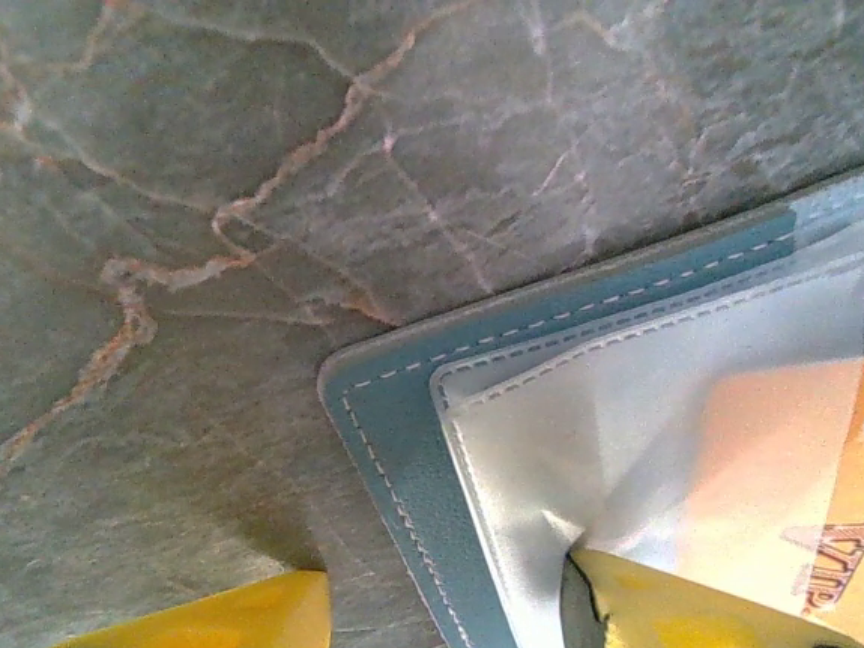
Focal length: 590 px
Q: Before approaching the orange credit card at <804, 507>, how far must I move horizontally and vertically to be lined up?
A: right by 55mm / up by 13mm
